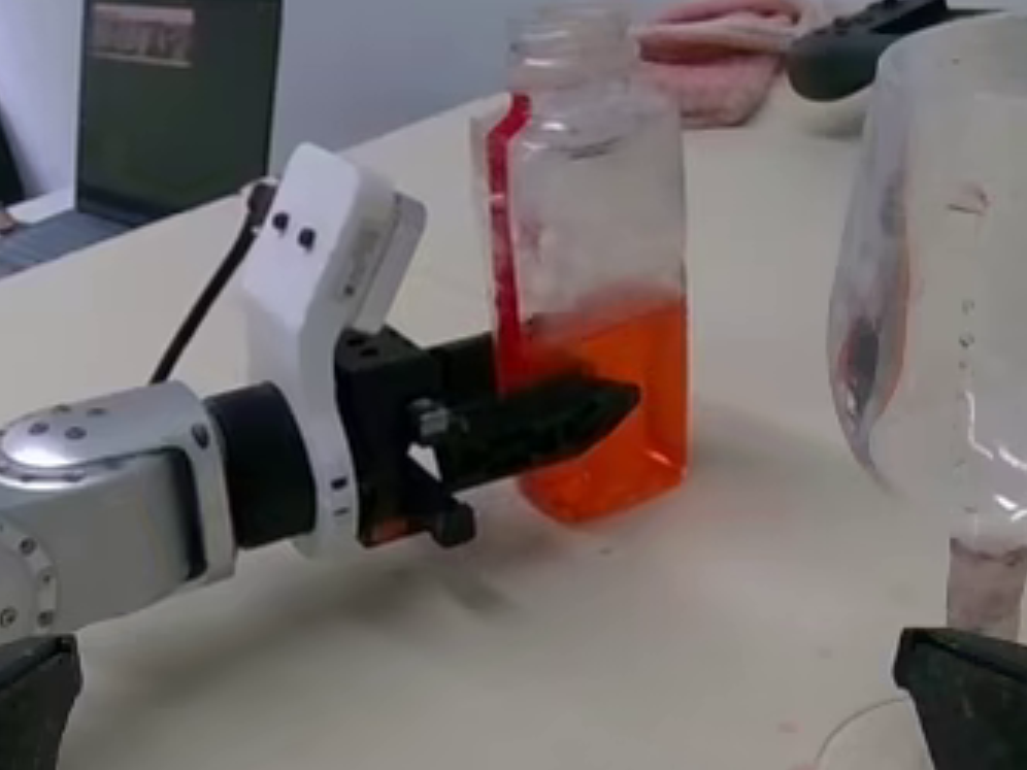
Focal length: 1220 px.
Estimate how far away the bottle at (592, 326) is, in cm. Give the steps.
Actual size ~ 15.9 cm
Edges: (567, 7), (607, 515)
Size in pixels = sqrt((607 - 567)**2 + (515 - 7)**2) = 510 px
Distance from the camera = focal length * actual size / size in pixels = 1220 * 15.9 / 510 = 38.0 cm
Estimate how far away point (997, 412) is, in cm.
22.3
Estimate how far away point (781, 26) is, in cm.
75.8
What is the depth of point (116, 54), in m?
1.041
